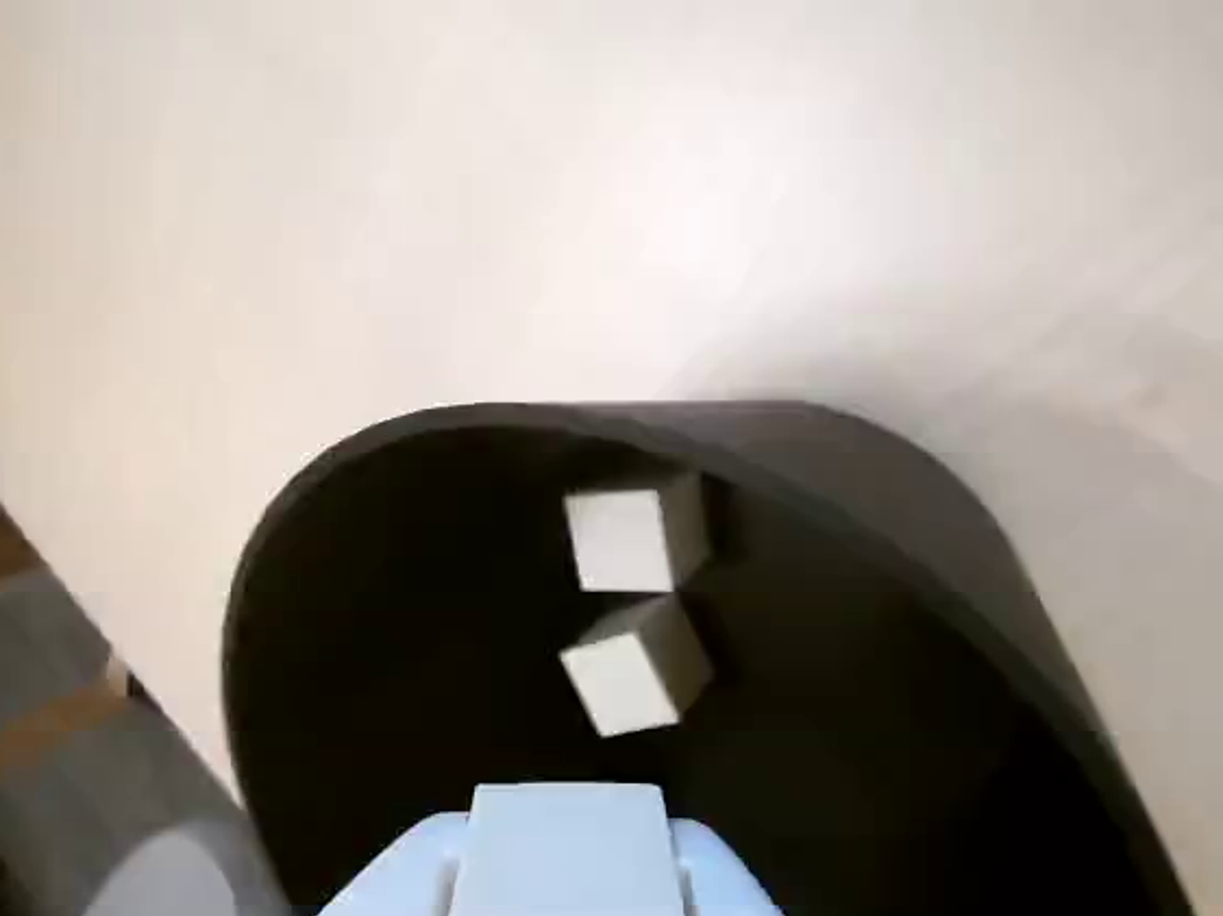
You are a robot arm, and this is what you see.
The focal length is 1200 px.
### What's the grasp width for the white block seen at x=640, y=664? (in inches)
1.0 in.

### How far is the white block seen at x=640, y=664 to the small block seen at x=640, y=538?
[a] 1.0 in
[b] 0.5 in
a

